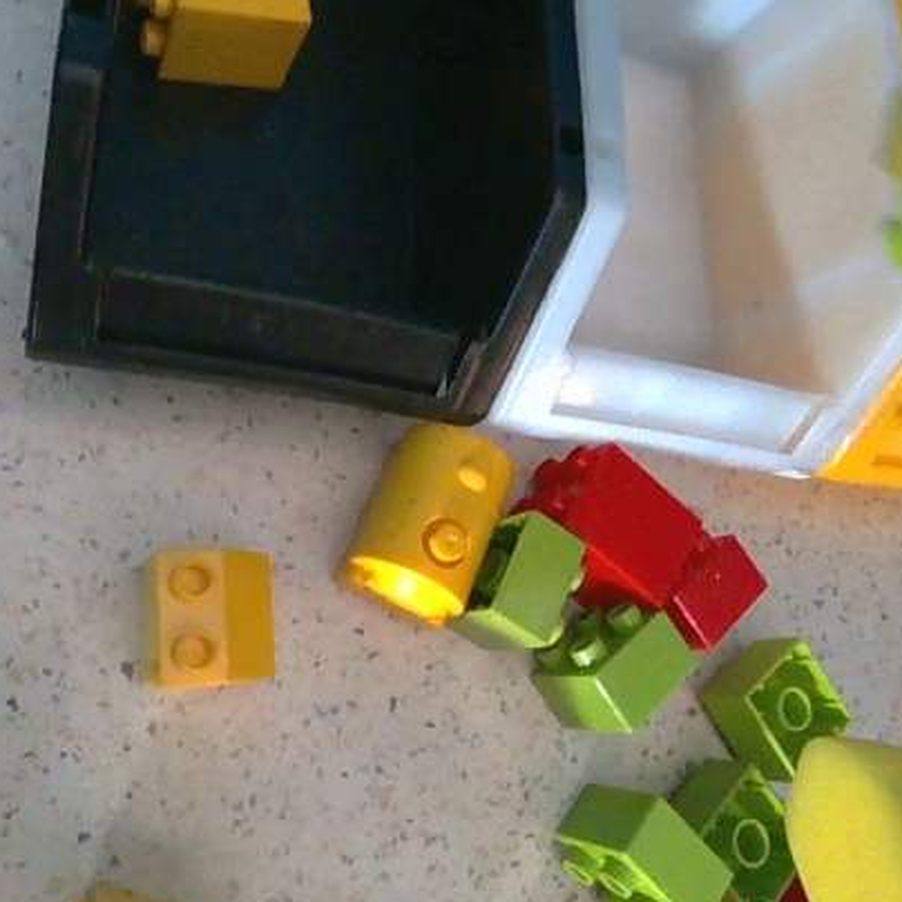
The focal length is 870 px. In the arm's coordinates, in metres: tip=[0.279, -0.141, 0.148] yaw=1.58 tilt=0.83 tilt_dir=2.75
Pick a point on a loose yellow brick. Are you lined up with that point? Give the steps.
Loose yellow brick: pixel (208, 617)
Going straight down, the gripper lands at: (142, 736)
Offset right in the picture ≈ 0.008 m
Offset up in the picture ≈ 0.027 m
Picture right, in the arm's axes = (cos(yaw), sin(yaw)) = (cos(1.58), sin(1.58)) = (-0.009, 1.000)
Picture up, in the arm's axes = (-sin(yaw), cos(yaw)) = (-1.000, -0.009)
Move = offset right × picture right + offset up × picture up = 0.008 × (-0.009, 1.000) + 0.027 × (-1.000, -0.009) = (-0.027, 0.008) m
Target = tip + move = (0.279, -0.141) + (-0.027, 0.008) = (0.252, -0.133) m
Length of the move = √((-0.027)² + 0.008²) = 0.028 m
Lined up (within 0.02 m)? 0.028 ≥ 0.02, so no
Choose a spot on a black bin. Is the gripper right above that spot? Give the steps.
Black bin: pixel (112, 262)
Going straight down, the gripper lands at: (142, 736)
Offset right in the picture ≈ -0.022 m
Offset up in the picture ≈ 0.103 m
Picture right, in the arm's axes = (cos(yaw), sin(yaw)) = (cos(1.58), sin(1.58)) = (-0.009, 1.000)
Picture up, in the arm's axes = (-sin(yaw), cos(yaw)) = (-1.000, -0.009)
Move = offset right × picture right + offset up × picture up = -0.022 × (-0.009, 1.000) + 0.103 × (-1.000, -0.009) = (-0.103, -0.023) m
Target = tip + move = (0.279, -0.141) + (-0.103, -0.023) = (0.176, -0.164) m
Length of the move = √((-0.103)² + (-0.023)²) = 0.106 m
Lined up (within 0.02 m)? 0.106 ≥ 0.02, so no
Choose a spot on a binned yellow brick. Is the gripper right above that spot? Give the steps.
Binned yellow brick: pixel (224, 1)
Going straight down, the gripper lands at: (142, 736)
Offset right in the picture ≈ 0.001 m
Offset up in the picture ≈ 0.191 m
Picture right, in the arm's axes = (cos(yaw), sin(yaw)) = (cos(1.58), sin(1.58)) = (-0.009, 1.000)
Picture up, in the arm's axes = (-sin(yaw), cos(yaw)) = (-1.000, -0.009)
Move = offset right × picture right + offset up × picture up = 0.001 × (-0.009, 1.000) + 0.191 × (-1.000, -0.009) = (-0.191, -0.001) m
Target = tip + move = (0.279, -0.141) + (-0.191, -0.001) = (0.088, -0.142) m
Length of the move = √((-0.191)² + (-0.001)²) = 0.191 m
Lined up (within 0.02 m)? 0.191 ≥ 0.02, so no
